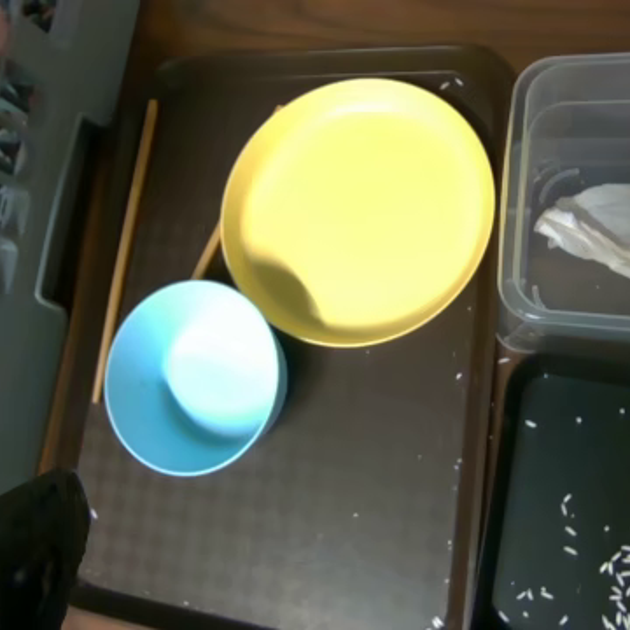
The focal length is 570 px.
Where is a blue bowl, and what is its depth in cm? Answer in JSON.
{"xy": [195, 385], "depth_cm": 39.6}
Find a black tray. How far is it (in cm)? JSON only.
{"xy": [587, 461], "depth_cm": 33.0}
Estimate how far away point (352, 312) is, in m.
0.381
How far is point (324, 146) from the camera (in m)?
0.408
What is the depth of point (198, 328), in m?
0.392
